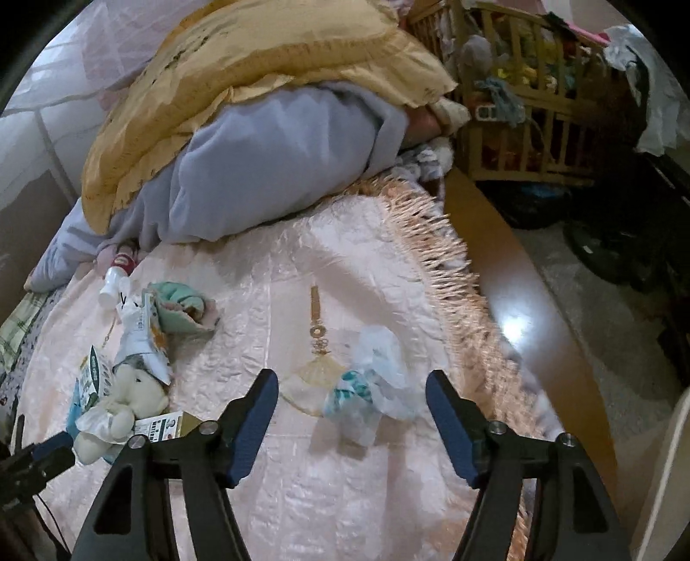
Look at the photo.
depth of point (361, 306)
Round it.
18 cm.
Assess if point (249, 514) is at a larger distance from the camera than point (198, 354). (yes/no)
No.
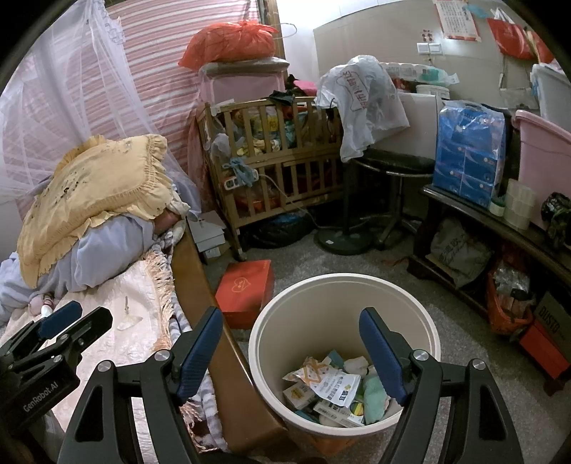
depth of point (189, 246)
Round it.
54 cm.
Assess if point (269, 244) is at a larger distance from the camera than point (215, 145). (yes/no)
Yes.
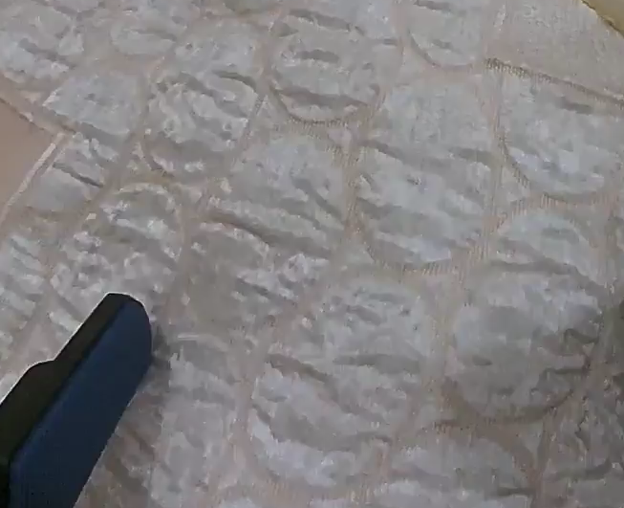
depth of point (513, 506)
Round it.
9 cm.
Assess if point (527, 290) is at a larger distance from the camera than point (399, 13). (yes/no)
No.
